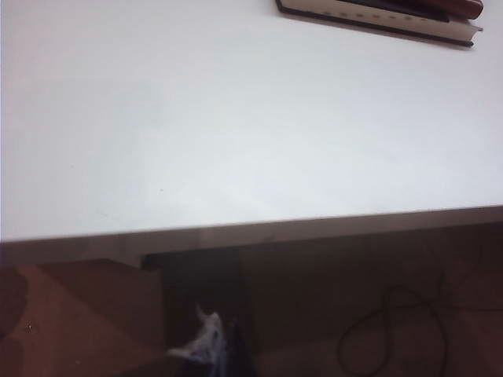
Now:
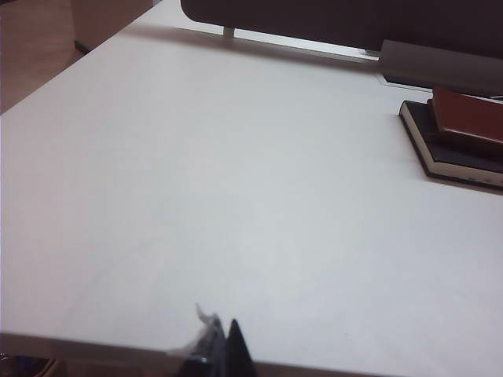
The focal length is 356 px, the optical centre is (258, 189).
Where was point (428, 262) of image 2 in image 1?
[269, 103]
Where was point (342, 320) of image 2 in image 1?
[159, 175]
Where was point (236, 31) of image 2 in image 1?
out of view
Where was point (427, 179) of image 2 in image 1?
[280, 15]
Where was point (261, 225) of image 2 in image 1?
[54, 74]
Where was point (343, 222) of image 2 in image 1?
[171, 66]
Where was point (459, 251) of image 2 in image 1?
[304, 89]
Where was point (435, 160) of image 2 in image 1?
out of view
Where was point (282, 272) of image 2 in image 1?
[81, 130]
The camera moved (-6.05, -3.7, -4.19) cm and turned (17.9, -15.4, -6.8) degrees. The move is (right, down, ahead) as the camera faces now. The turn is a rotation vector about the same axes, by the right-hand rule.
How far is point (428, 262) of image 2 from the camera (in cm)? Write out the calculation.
Match in image 1: (269, 103)
Lens distortion: small
Without the rotation = (269, 103) rotated by (-17.9, 15.4, 6.8) degrees = (371, 223)
Shift in x = 371 − 428 = -57 px
Pixels from centre = 371 − 258 = 113 px
Depth = (focal length × move right − pixels from centre × move ahead) / shift = (356 × (-6.05) − 113 × (-4.19)) / (-57) = (-2153.8 − (-473.47)) / (-57) = -1680.33 / (-57) = 29.5 cm
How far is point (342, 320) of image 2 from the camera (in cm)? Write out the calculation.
Match in image 1: (159, 175)
Lens distortion: small
Without the rotation = (159, 175) rotated by (-17.9, 15.4, 6.8) degrees = (252, 281)
Shift in x = 252 − 342 = -90 px
Pixels from centre = 252 − 258 = -6 px
Depth = (focal length × move right − pixels from centre × move ahead) / shift = (356 × (-6.05) − (-6) × (-4.19)) / (-90) = (-2153.8 − 25.14) / (-90) = -2178.94 / (-90) = 24.2 cm
